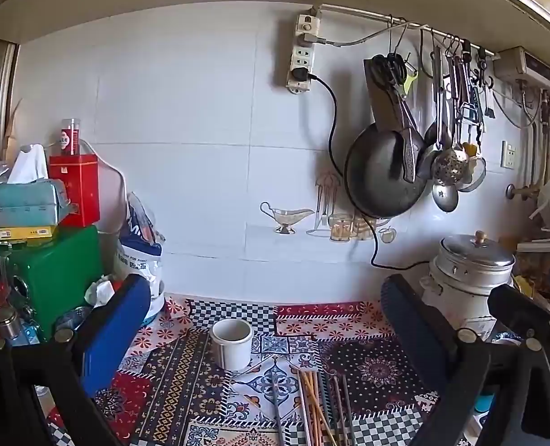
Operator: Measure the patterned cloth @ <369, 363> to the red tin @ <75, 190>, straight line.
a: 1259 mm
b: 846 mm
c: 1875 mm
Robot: b
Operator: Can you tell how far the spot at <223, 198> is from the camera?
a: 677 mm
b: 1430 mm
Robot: a
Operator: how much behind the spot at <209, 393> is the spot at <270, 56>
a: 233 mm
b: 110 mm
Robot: b
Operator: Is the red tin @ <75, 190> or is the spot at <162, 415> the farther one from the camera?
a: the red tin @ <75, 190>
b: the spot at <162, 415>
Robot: a
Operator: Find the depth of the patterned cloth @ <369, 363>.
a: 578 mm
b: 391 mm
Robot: a
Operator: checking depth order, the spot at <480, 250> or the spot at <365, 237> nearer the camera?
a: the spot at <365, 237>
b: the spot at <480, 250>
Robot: b
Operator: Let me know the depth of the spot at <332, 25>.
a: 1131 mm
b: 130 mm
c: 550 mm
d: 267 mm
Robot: c
